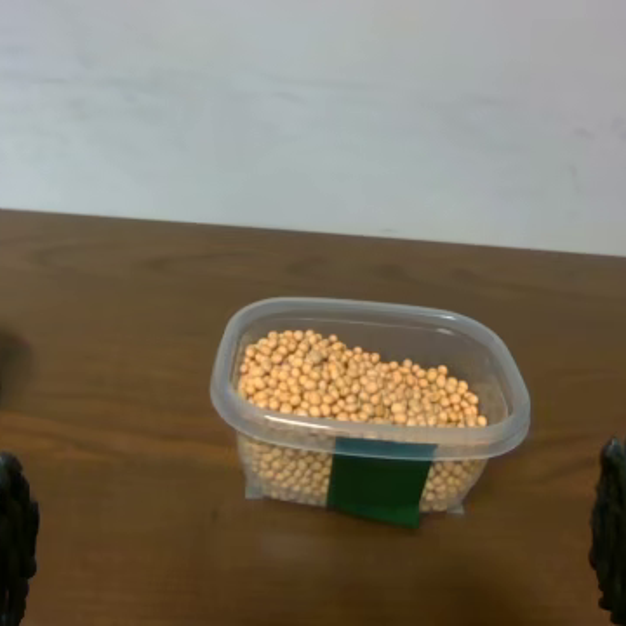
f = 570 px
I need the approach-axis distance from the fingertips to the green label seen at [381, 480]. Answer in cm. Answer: 14.1 centimetres more.
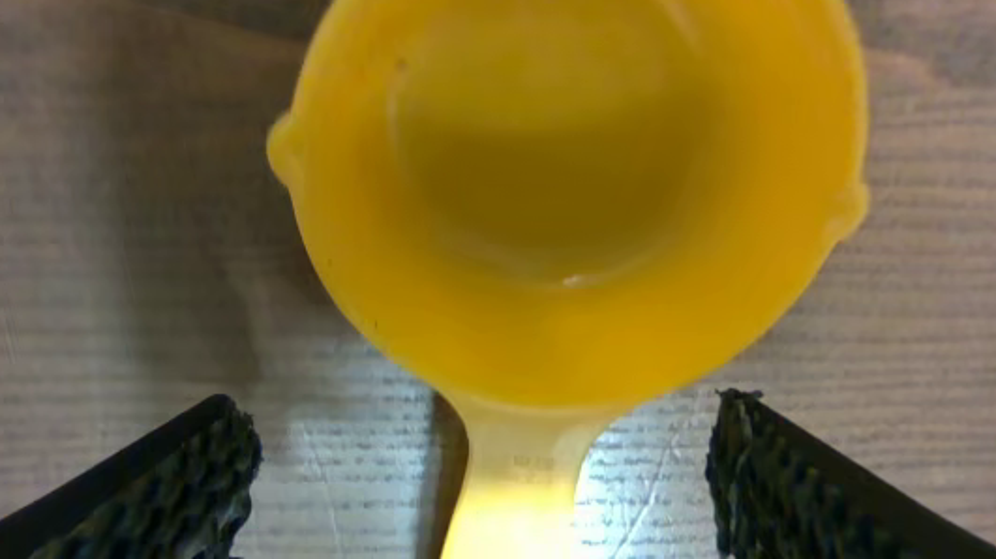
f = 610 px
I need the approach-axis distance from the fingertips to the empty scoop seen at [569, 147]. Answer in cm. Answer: 2.0 centimetres more.
